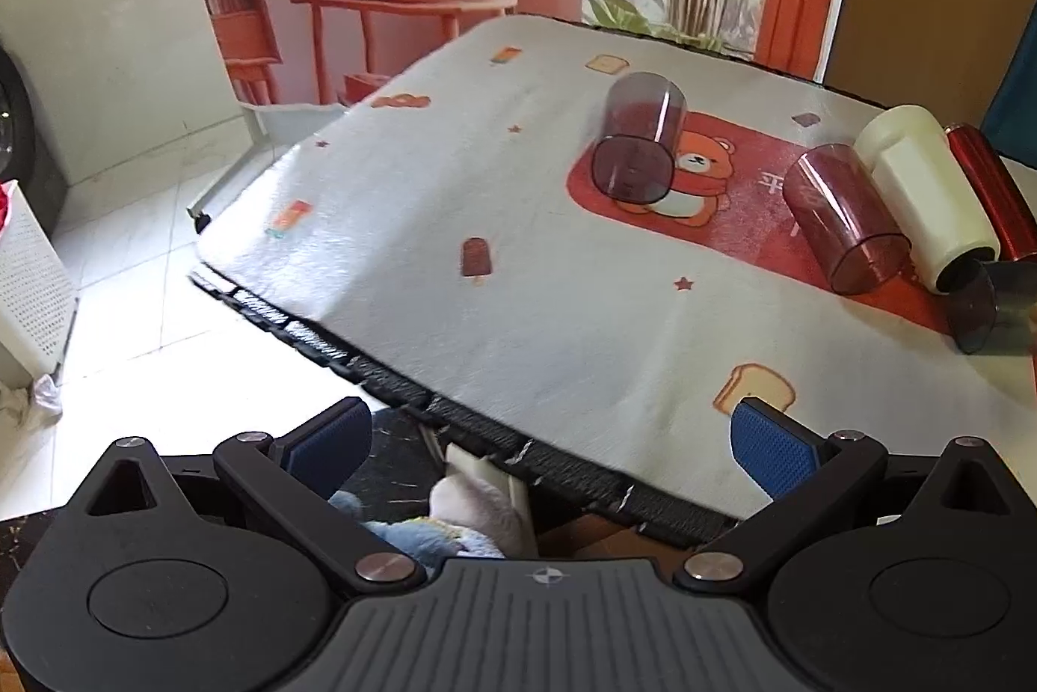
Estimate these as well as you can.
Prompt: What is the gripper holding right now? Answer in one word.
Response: Nothing

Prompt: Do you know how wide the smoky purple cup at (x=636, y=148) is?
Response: 5.7 centimetres

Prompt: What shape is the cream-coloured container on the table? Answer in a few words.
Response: A long, rounded cylinder

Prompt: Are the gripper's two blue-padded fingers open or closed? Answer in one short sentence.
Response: The fingers are spread wide open.

